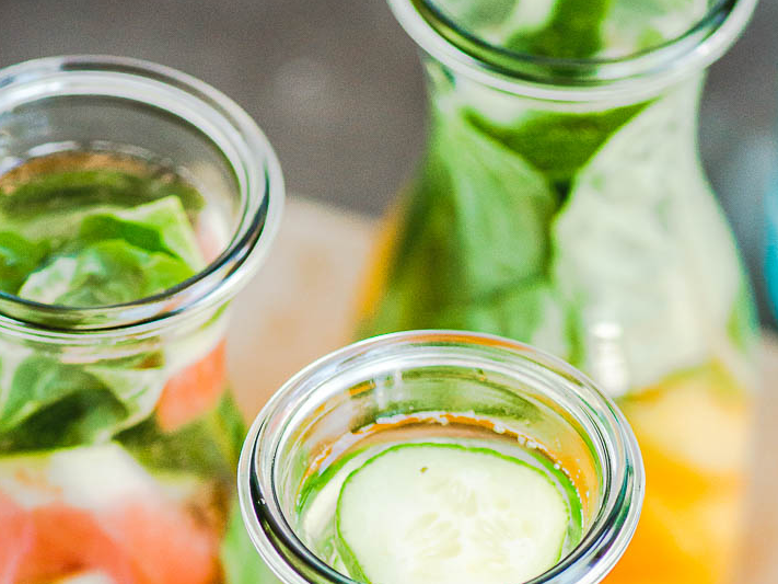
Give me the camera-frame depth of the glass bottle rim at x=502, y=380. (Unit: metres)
0.46 meters
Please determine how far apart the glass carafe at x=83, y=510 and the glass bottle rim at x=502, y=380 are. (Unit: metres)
0.08 meters
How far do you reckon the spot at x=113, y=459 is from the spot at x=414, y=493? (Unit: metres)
0.06 meters
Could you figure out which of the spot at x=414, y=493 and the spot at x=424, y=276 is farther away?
The spot at x=424, y=276
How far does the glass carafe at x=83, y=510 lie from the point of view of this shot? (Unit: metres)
0.49 meters
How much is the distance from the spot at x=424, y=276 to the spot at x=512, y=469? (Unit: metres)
0.09 meters
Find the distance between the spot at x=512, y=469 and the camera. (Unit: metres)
0.46 meters
